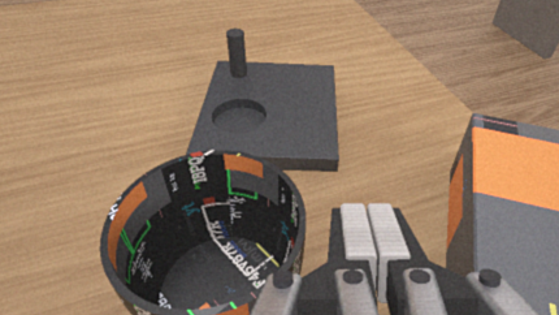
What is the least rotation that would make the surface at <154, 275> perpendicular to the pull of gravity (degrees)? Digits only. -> 75
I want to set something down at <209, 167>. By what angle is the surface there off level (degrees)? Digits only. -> 89
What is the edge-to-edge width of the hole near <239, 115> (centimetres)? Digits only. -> 3.0
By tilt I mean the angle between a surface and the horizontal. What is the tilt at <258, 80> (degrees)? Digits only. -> 0
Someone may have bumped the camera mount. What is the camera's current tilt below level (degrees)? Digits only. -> 45
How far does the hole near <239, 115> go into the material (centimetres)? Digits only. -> 0.7
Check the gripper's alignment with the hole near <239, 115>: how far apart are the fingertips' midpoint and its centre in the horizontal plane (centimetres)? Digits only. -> 11.2
